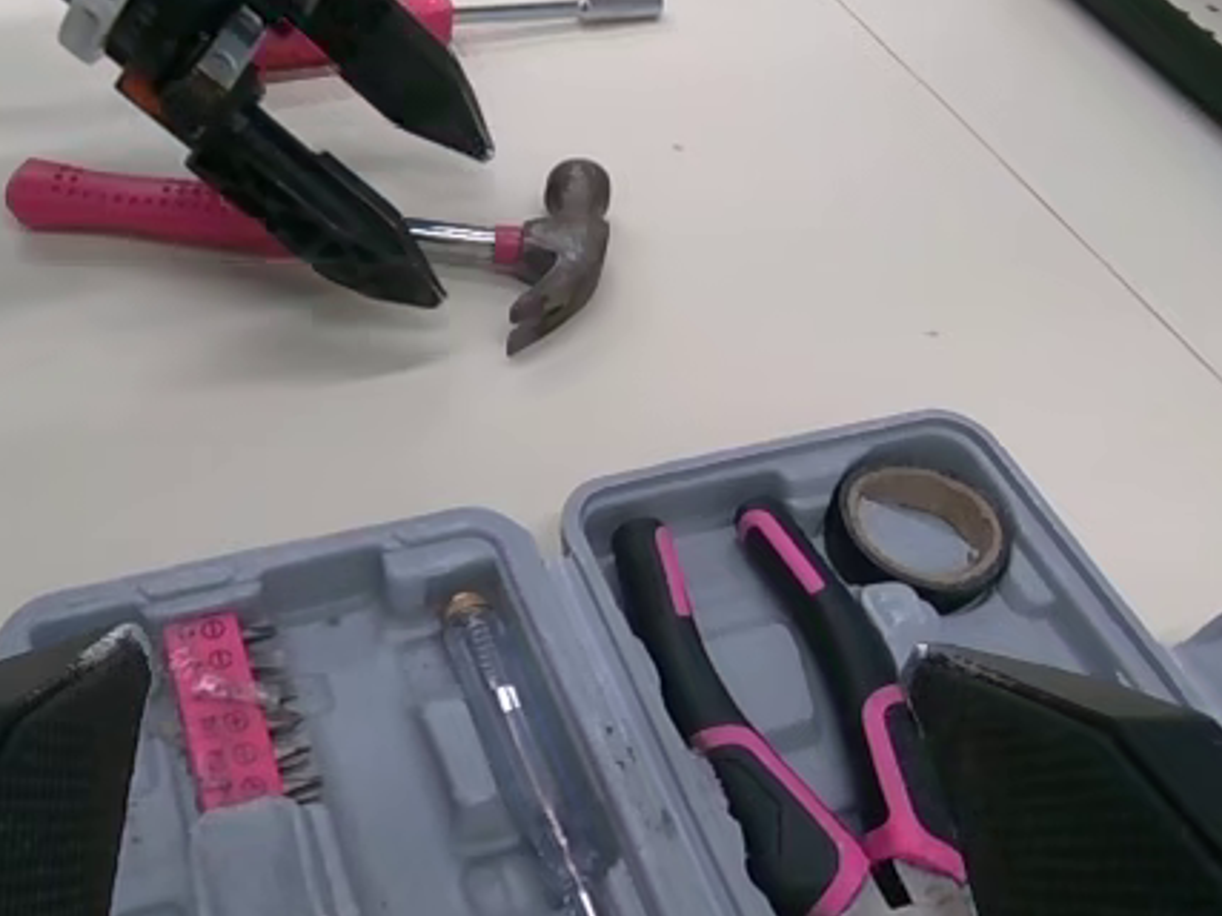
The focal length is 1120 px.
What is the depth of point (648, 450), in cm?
30.5
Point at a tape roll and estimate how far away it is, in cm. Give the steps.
Position in the image: (897, 485)
Edge pixels: (830, 504), (1004, 561)
Size in the image = √((1004 - 830)² + (561 - 504)²) = 183 px
Physical size ≈ 4.3 cm
Depth = focal length × physical size / size in the image = 1120 × 4.3 / 183 = 26.3 cm
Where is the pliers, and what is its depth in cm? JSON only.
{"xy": [880, 885], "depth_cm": 22.6}
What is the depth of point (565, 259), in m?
0.33
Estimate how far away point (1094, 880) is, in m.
0.07
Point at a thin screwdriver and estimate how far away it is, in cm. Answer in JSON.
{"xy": [479, 642], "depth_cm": 25.0}
